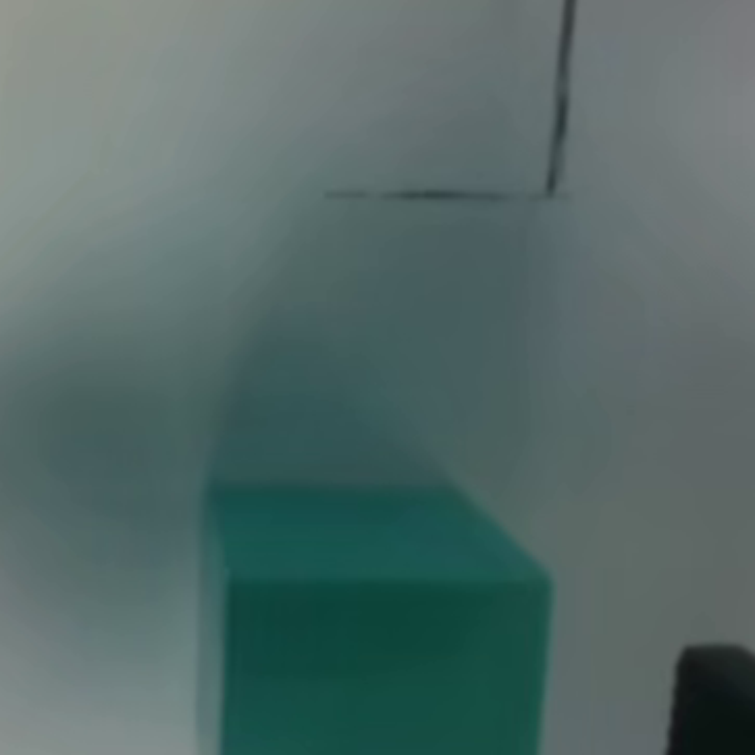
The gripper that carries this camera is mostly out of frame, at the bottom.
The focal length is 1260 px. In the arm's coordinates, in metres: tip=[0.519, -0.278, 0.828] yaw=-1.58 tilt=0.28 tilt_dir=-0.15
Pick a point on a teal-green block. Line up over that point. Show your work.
Teal-green block: at (375, 620)
Where the gripper would land: (234, 636)
Gap right in the picture ≈ 0.016 m
Gap up in the picture ≈ 0.002 m
Picture right, in the arm's axes = (cos(yaw), sin(yaw)) = (cos(-1.58), sin(-1.58)) = (-0.009, -1.000)
Picture up, in the arm's axes = (-sin(yaw), cos(yaw)) = (1.000, -0.009)
Move = gap right * picture right + gap up * picture up = 0.016 * (-0.009, -1.000) + 0.002 * (1.000, -0.009) = (0.002, -0.016) m
Target = tip + move = (0.519, -0.278) + (0.002, -0.016) = (0.521, -0.294) m
Length of the move = sqrt(0.002^2 + (-0.016)^2) = 0.016 m
Already lined up (within 0.02 m)? 0.016 < 0.02, so yes
